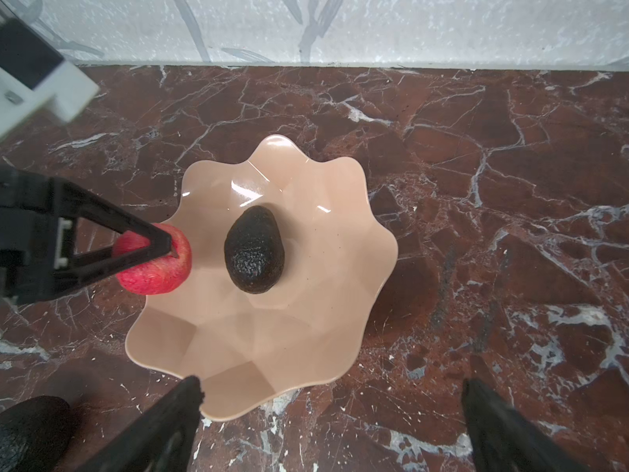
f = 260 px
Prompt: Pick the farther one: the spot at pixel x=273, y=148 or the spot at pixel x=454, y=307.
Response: The spot at pixel x=273, y=148

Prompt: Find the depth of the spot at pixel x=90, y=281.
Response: 174mm

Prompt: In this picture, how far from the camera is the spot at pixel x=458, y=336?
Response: 248mm

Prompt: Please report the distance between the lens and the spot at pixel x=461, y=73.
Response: 387mm

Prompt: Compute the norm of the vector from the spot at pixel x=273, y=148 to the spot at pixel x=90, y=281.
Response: 199mm

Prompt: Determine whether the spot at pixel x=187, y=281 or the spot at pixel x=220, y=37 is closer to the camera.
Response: The spot at pixel x=187, y=281

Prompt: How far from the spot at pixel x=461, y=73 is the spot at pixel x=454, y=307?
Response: 331mm

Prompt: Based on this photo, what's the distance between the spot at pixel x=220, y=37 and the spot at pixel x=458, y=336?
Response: 582mm

